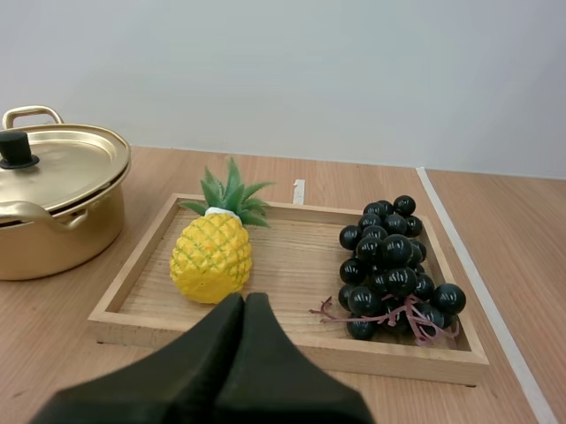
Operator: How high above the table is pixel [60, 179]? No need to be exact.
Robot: 7 centimetres
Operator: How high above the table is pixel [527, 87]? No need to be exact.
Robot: 12 centimetres
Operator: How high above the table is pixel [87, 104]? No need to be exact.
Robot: 6 centimetres
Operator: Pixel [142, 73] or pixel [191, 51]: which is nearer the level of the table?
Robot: Pixel [142, 73]
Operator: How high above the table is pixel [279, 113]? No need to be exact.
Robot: 6 centimetres
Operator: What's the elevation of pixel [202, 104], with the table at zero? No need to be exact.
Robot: 7 centimetres
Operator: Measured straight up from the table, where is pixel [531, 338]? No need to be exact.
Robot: 0 centimetres
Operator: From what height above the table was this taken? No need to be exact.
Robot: 22 centimetres
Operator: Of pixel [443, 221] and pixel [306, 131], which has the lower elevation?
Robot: Pixel [443, 221]
